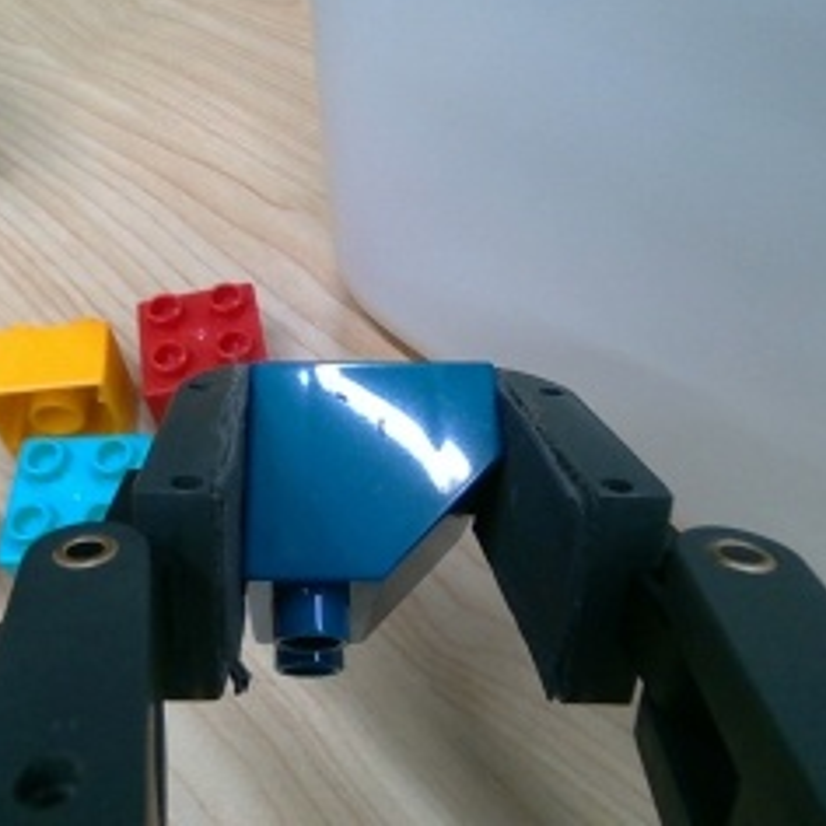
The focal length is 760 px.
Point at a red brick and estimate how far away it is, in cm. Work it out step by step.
Location: (201, 337)
Edges: (140, 360), (264, 339)
Size in pixels = √((264 − 140)² + (360 − 339)²) = 126 px
Real size ≈ 3.1 cm
Distance = focal length × real size ÷ size in pixels = 760 × 3.1 ÷ 126 = 18.7 cm
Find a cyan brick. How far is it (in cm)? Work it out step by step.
Location: (64, 488)
Edges: (1, 568), (96, 434)
Size in pixels = √((96 − 1)² + (568 − 434)²) = 164 px
Real size ≈ 3.6 cm
Distance = focal length × real size ÷ size in pixels = 760 × 3.6 ÷ 164 = 16.7 cm
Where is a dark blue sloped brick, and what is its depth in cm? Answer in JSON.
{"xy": [355, 463], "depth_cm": 9.5}
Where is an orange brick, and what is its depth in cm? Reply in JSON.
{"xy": [54, 379], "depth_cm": 17.4}
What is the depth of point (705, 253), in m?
0.113
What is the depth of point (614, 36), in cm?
10.0
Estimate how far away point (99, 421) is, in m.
0.189
